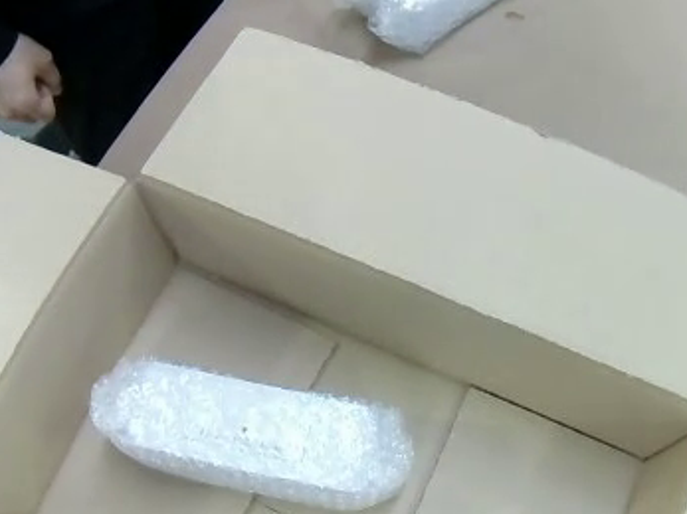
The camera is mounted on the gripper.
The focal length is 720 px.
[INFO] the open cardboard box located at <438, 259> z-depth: 37 cm
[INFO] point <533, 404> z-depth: 42 cm
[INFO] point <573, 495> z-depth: 41 cm
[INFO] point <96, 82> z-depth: 78 cm
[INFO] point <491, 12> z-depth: 61 cm
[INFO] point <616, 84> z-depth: 57 cm
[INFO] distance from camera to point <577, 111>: 55 cm
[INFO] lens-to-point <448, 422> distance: 43 cm
